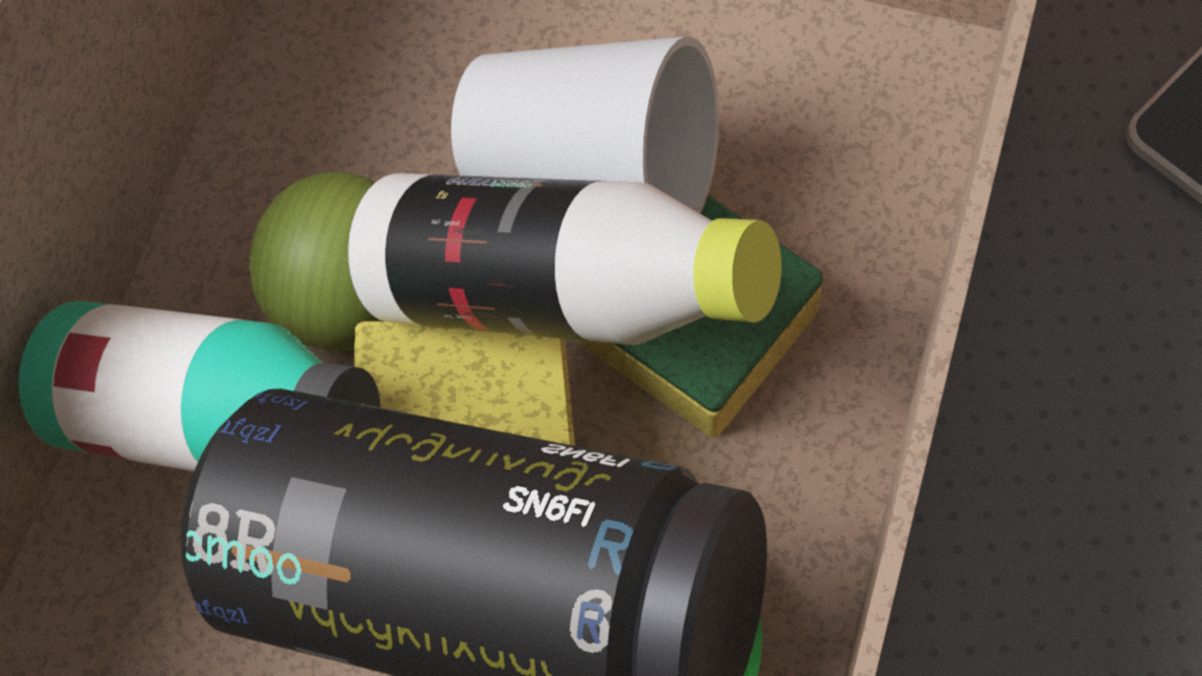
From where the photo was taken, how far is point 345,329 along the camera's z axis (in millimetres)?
672

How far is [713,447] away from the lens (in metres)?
0.69

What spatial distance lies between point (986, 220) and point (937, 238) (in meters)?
0.02

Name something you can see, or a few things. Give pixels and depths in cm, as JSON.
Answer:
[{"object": "bottle", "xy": [554, 258], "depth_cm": 58.3}, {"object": "cup", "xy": [593, 116], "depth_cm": 64.1}]

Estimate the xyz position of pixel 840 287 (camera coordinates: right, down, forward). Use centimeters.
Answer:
(8.8, -1.8, 71.3)

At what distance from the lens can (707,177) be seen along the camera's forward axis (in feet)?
2.27

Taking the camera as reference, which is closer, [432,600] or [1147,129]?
[432,600]

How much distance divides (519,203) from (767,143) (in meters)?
0.17

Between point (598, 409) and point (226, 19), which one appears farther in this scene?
point (226, 19)

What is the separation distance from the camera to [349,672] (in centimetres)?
66.6

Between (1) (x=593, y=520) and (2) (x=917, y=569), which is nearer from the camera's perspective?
(1) (x=593, y=520)

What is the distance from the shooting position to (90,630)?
676 mm

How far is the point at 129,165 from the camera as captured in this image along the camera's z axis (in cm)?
69.9

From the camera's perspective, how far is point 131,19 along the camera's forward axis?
0.67 metres

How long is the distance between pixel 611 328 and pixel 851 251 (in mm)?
163

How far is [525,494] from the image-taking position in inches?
19.68

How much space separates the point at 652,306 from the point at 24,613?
0.26 m

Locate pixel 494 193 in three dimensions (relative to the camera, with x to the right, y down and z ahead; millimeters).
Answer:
(-33, -45, 606)
